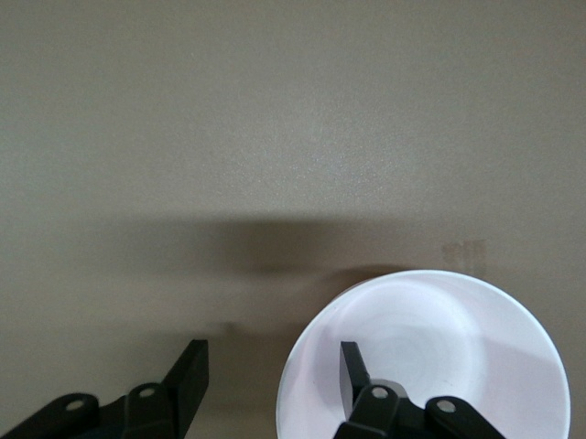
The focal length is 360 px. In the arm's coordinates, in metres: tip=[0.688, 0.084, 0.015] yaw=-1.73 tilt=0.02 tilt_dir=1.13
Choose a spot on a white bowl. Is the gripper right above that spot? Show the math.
White bowl: pixel (438, 333)
Spot straight below the gripper: (277, 335)
Offset right in the image ≈ 0.084 m
Offset up in the image ≈ 0.001 m
Image right, in the arm's axes = (cos(yaw), sin(yaw)) = (cos(-1.73), sin(-1.73)) = (-0.159, -0.987)
Image up, in the arm's axes = (-sin(yaw), cos(yaw)) = (0.987, -0.159)
Move = offset right × image right + offset up × image up = 0.084 × (-0.159, -0.987) + 0.001 × (0.987, -0.159) = (-0.012, -0.083) m
Goal = tip + move = (0.688, 0.084) + (-0.012, -0.083) = (0.676, 0.001) m
Distance to move = √((-0.012)² + (-0.083)²) = 0.084 m
Lined up (within 0.02 m)? 0.084 ≥ 0.02, so no
